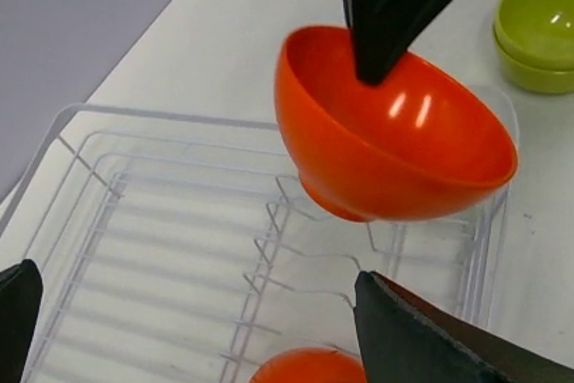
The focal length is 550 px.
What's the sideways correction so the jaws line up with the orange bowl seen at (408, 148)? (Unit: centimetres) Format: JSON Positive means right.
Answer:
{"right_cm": 10.1}
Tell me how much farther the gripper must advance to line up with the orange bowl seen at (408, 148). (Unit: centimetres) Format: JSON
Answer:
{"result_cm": 12.3}
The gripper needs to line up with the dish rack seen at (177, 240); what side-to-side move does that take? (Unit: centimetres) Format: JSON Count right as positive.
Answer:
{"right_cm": -3.8}
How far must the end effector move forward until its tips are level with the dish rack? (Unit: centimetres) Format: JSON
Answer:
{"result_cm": 25.8}
